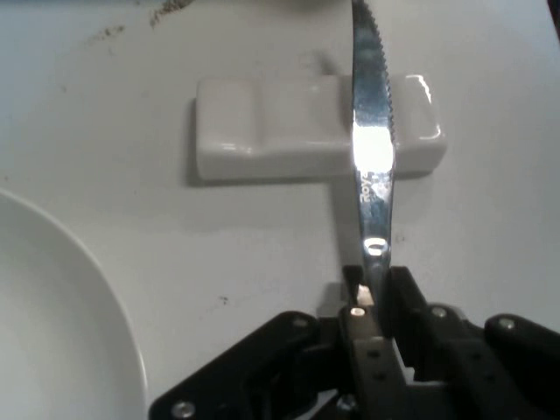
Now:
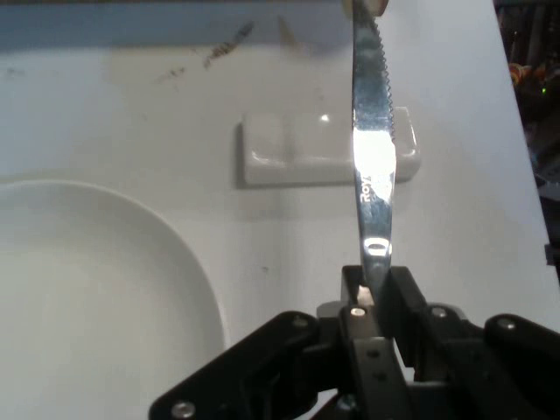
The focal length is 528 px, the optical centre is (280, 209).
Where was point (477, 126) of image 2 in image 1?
[518, 103]
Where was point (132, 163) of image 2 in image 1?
[41, 150]
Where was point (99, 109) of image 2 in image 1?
[1, 79]
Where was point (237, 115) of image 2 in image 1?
[193, 86]
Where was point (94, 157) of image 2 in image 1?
out of view
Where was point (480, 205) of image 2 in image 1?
[528, 208]
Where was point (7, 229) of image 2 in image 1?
out of view
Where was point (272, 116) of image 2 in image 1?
[237, 85]
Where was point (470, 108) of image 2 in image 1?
[507, 80]
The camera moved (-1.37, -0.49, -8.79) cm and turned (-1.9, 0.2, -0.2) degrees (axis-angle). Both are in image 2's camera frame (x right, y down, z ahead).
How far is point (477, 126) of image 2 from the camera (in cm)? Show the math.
In image 1: (518, 103)
Lens distortion: small
Corrected for the turn = (518, 103) rotated by (1.9, -0.2, 0.2) degrees = (518, 86)
Parallax in x = 518 - 477 = 41 px
Pixels from centre = 518 - 280 = 238 px
Depth = (focal length × move right - pixels from centre × move ahead) / parallax = (528 × (-1.37) - 238 × (-8.79)) / 41 = (-723.36 - (-2092.02)) / 41 = 1368.66 / 41 = 33.4 cm
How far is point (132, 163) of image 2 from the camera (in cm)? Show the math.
In image 1: (41, 150)
Lens distortion: small
Corrected for the turn = (41, 150) rotated by (1.9, -0.2, 0.2) degrees = (38, 131)
Parallax in x = 38 - 132 = -94 px
Pixels from centre = 38 - 280 = -242 px
Depth = (focal length × move right - pixels from centre × move ahead) / parallax = (528 × (-1.37) - (-242) × (-8.79)) / (-94) = (-723.36 - 2127.18) / (-94) = -2850.54 / (-94) = 30.3 cm
